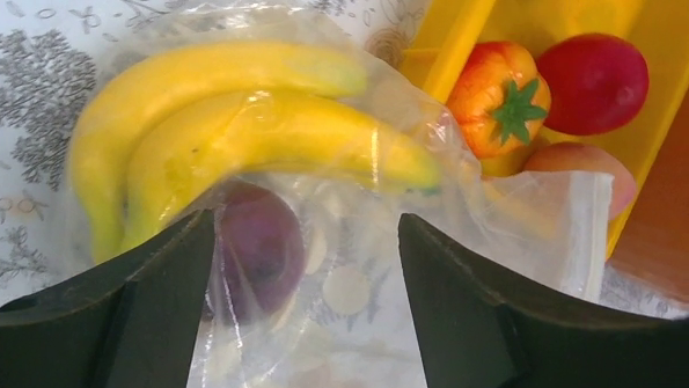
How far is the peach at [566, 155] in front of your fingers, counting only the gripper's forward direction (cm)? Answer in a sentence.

Along the tool axis, the peach at [566, 155] sits beyond the tool tip by 14.8 cm.

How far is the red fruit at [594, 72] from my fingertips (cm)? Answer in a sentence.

The gap from the gripper tips to the red fruit at [594, 72] is around 27.4 cm.

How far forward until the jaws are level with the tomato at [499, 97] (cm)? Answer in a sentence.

Along the tool axis, the tomato at [499, 97] sits beyond the tool tip by 12.4 cm.

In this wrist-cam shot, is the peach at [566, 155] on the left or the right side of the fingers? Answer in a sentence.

To line up with the peach at [566, 155], the gripper must shift right.

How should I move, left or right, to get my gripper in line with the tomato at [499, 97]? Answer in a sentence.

Horizontally, the tomato at [499, 97] is offset from the gripper to the right.

